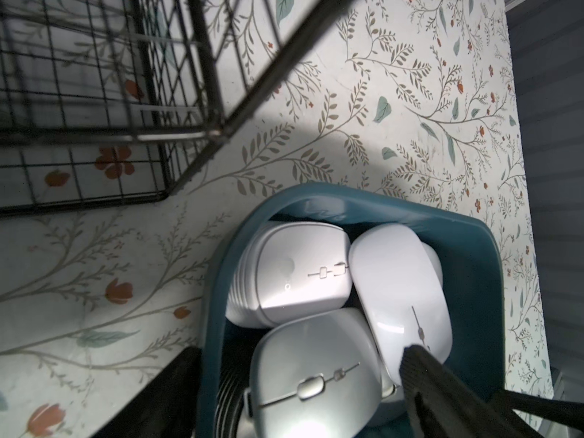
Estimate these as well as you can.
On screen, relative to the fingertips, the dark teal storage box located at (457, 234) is higher.
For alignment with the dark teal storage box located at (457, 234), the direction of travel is right.
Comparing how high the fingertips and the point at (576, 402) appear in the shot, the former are higher.
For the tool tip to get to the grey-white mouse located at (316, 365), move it 0.01 meters to the right, 0.02 meters down and 0.01 meters forward.
